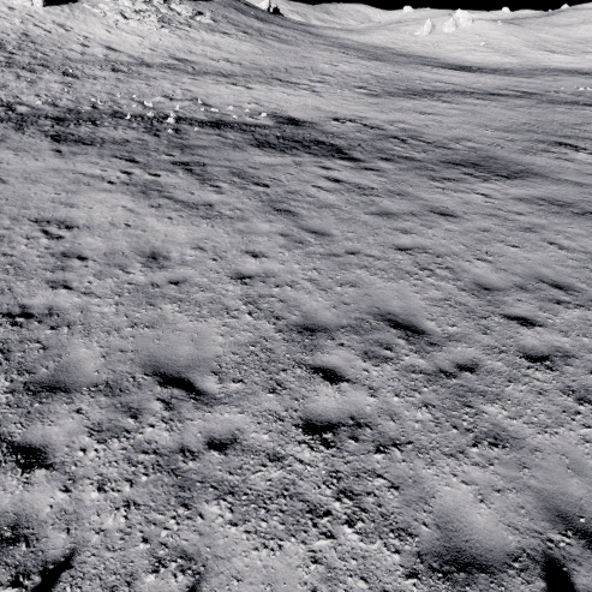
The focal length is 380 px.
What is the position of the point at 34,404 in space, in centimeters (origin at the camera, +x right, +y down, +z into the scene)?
(-369, 154, 543)

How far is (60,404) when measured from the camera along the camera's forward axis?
5442 mm

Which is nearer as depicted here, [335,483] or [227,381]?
[335,483]

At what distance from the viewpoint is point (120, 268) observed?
846 centimetres

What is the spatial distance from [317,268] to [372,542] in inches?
227

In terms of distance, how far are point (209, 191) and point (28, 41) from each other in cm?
3261

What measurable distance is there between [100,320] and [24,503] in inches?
132

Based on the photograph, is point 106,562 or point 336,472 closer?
point 106,562

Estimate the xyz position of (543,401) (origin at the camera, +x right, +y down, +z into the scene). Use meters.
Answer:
(3.79, 1.63, 5.66)

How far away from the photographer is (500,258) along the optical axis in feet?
30.7

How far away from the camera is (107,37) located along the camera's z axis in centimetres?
3724

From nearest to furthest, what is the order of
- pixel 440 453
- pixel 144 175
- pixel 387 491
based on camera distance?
pixel 387 491, pixel 440 453, pixel 144 175

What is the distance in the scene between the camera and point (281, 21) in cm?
6999

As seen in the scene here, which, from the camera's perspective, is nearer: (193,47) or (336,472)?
(336,472)

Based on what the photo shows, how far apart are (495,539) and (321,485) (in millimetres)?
2004

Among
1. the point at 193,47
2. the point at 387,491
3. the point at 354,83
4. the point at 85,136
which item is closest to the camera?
the point at 387,491

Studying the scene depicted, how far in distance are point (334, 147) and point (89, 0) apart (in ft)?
144

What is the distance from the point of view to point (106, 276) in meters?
8.17

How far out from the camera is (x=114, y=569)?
3.74 meters

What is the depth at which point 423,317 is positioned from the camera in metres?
7.32

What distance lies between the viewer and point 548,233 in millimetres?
10594

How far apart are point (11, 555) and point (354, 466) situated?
12.5 ft

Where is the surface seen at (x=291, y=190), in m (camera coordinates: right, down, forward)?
(-0.13, -3.36, 12.68)
